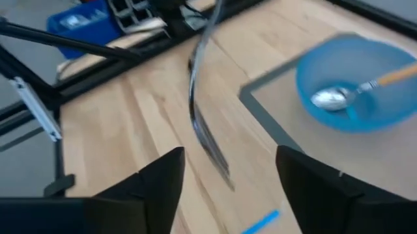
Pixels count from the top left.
In image terms, is the orange-handled spoon @ [332, 98] left of the end effector? Reply YES or NO. -> NO.
Quick check: fingertips to the orange-handled spoon @ [332, 98], along the approach axis, how far? -> 24.5 centimetres.
